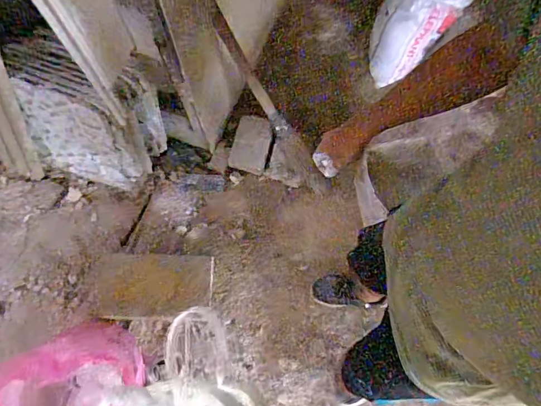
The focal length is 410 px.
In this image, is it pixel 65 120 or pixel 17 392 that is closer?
pixel 17 392

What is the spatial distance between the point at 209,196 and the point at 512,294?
118.8 cm

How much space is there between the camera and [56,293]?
148.7 centimetres

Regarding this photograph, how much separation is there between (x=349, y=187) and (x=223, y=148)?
50.1cm

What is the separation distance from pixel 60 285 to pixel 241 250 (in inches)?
26.10

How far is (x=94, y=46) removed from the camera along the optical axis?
0.94 m

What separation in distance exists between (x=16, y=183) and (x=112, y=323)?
0.65 meters

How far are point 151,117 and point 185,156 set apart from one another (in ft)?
0.79

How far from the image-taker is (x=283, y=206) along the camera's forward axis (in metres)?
1.55

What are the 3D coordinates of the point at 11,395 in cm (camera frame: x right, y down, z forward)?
(-66.8, 49.8, 106.7)

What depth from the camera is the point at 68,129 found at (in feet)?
4.25

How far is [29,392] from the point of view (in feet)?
3.59

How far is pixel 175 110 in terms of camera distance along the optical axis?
1397 millimetres

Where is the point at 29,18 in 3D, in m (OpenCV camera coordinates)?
(-0.689, -0.526, 1.178)

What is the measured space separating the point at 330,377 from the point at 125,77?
114.4 centimetres

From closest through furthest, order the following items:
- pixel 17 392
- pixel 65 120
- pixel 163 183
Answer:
pixel 17 392
pixel 65 120
pixel 163 183

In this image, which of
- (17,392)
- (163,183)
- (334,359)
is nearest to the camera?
(17,392)

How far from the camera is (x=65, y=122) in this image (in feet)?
4.14

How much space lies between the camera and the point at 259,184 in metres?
1.59

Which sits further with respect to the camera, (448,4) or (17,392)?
(448,4)

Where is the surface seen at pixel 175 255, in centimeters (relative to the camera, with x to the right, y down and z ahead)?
(-34.1, 19.0, 148.9)

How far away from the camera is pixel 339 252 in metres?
1.51

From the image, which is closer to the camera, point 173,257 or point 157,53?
point 157,53
